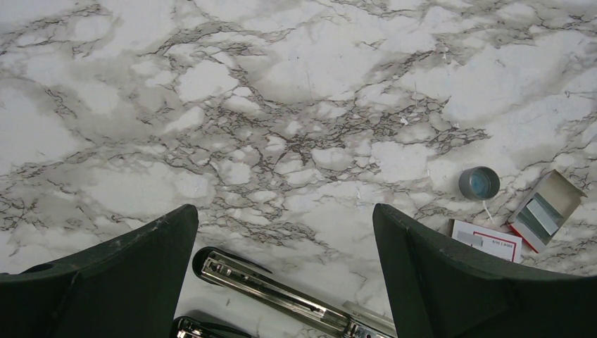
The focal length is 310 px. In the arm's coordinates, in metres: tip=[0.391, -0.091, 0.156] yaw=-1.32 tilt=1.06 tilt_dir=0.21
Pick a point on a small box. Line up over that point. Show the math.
Small box: pixel (550, 203)
Where the gripper would land: (282, 220)
Gap right in the picture ≈ 0.263 m
Gap up in the picture ≈ 0.014 m
Picture right, in the arm's axes = (cos(yaw), sin(yaw)) = (cos(-1.32), sin(-1.32)) = (0.248, -0.969)
Picture up, in the arm's axes = (-sin(yaw), cos(yaw)) = (0.969, 0.248)
Move = gap right × picture right + gap up × picture up = 0.263 × (0.248, -0.969) + 0.014 × (0.969, 0.248) = (0.079, -0.251) m
New position = tip + move = (0.391, -0.091) + (0.079, -0.251) = (0.470, -0.342) m
Distance to move = √(0.079² + (-0.251)²) = 0.263 m
Lined up before the move (within 0.02 m)? 0.263 ≥ 0.02, so no
